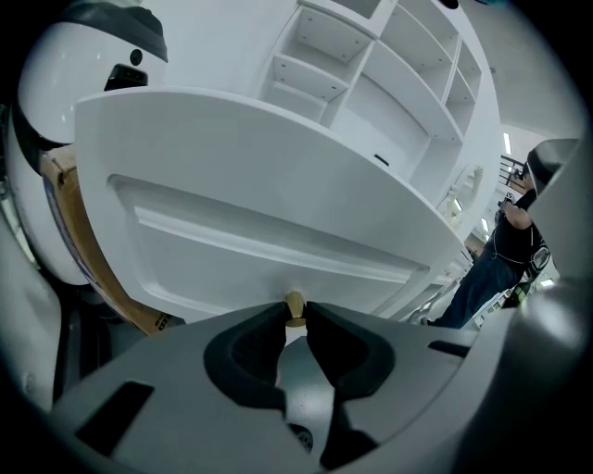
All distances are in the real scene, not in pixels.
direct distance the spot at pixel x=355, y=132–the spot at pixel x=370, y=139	9.8 centimeters.
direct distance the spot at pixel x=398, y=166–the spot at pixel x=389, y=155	11.0 centimeters.
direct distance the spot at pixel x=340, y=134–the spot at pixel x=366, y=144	16.5 centimeters.
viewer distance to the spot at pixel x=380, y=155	68.4 centimeters.
